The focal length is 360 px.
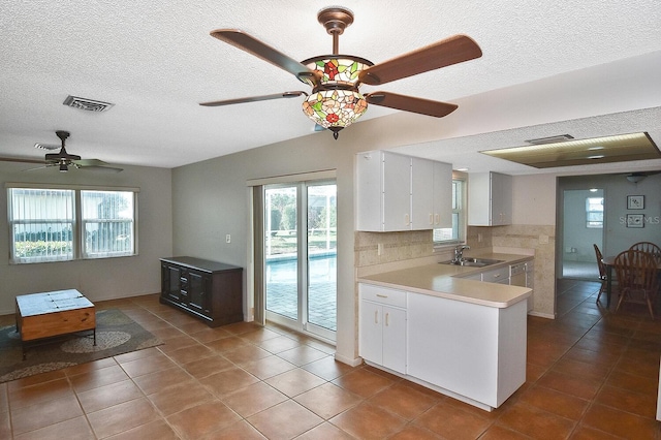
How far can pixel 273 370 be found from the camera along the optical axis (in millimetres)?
3443

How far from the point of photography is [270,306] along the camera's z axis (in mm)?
5008

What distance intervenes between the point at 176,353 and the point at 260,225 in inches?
74.0

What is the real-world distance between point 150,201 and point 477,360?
20.2 feet

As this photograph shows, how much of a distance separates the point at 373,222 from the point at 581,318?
3.73 meters

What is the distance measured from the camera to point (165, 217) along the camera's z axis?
6.91 metres

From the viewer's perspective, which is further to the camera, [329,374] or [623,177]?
[623,177]

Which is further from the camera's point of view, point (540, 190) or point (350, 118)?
point (540, 190)

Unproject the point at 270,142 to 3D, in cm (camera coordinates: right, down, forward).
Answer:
(-74, -96, 442)

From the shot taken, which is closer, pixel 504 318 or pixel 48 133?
pixel 504 318

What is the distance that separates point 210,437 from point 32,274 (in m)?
5.03

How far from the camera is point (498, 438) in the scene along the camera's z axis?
7.82ft

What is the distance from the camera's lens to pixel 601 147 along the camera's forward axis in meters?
3.25

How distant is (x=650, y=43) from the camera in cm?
184

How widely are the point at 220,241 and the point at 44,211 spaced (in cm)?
286

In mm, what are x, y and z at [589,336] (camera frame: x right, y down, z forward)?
(3101, 1393, 4309)

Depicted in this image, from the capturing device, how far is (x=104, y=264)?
6.25 meters

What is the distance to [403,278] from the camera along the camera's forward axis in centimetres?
351

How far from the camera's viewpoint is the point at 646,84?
1972 millimetres

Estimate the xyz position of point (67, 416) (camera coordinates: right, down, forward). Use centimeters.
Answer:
(-196, 147, 268)

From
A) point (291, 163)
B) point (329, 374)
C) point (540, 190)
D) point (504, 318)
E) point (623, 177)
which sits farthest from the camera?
point (623, 177)

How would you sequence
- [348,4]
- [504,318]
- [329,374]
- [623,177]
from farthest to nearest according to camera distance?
1. [623,177]
2. [329,374]
3. [504,318]
4. [348,4]

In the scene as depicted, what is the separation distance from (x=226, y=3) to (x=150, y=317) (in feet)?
16.0
